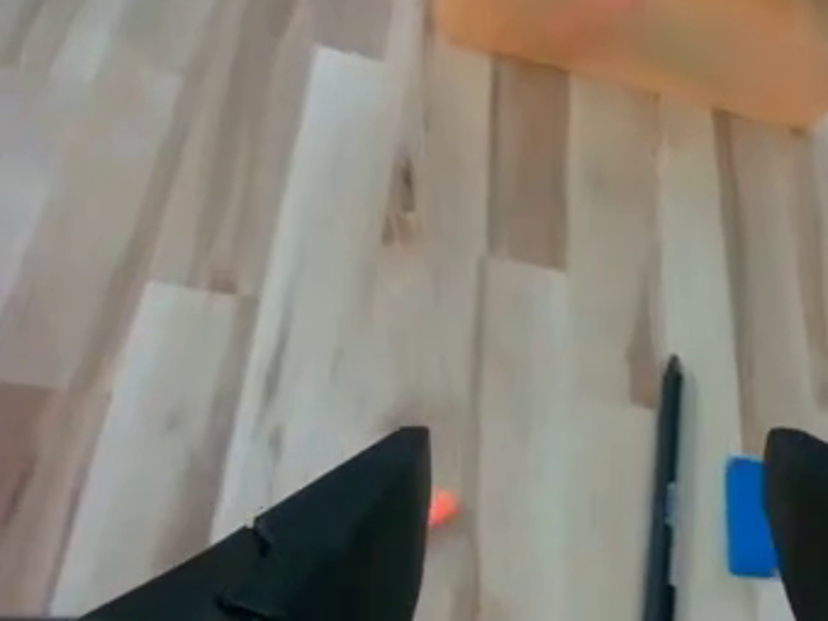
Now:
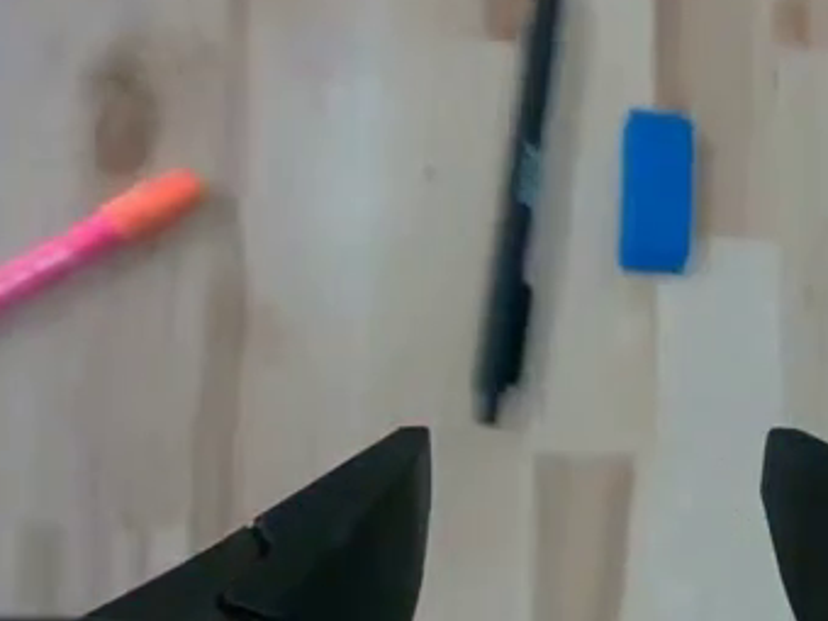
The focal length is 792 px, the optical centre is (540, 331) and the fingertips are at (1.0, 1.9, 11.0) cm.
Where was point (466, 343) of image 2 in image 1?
out of view
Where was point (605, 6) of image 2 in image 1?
[707, 385]
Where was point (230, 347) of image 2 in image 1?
out of view
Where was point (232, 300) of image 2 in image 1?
[471, 592]
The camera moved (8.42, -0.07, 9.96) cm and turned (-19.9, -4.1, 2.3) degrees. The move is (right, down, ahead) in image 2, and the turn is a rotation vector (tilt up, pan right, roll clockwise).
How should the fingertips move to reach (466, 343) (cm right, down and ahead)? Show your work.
In image 1: out of view, so can't triangulate
Depth: about 23.6 cm
Right of the camera = (x - centre x) * depth / focal length = (466 - 540) * 23.6 / 792 = -2.2 cm
Down from the camera = (y - centre y) * depth / focal length = (343 - 331) * 23.6 / 792 = 0.4 cm
From the fingertips = (right, down, depth) - fingertips = (-2.2, 0.4, 23.6) - (1.0, 1.9, 11.0) = (-3.2, -1.5, 12.6) cm
Is that point where the fingertips would close? no
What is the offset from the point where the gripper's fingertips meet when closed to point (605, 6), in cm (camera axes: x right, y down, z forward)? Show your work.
In image 1: (707, 385)
Lens distortion: small
With the camera's turn undone = (707, 385) rotated by (19.9, 4.1, -2.3) degrees = (772, 94)
Parallax in x = 772 - 605 = 167 px
Pixels from centre = 772 - 540 = 232 px
Depth = (focal length * move right - pixels from centre * move ahead) / parallax = (792 * 8.42 - 232 * 9.96) / 167 = (6668.64 - 2310.72) / 167 = 4357.92 / 167 = 26.1 cm
Right of the camera = (x - centre x) * depth / focal length = (605 - 540) * 26.1 / 792 = 2.1 cm
Down from the camera = (y - centre y) * depth / focal length = (6 - 331) * 26.1 / 792 = -10.7 cm
From the fingertips = (right, down, depth) - fingertips = (2.1, -10.7, 26.1) - (1.0, 1.9, 11.0) = (1.1, -12.6, 15.1) cm
Is that point where the fingertips would close? no
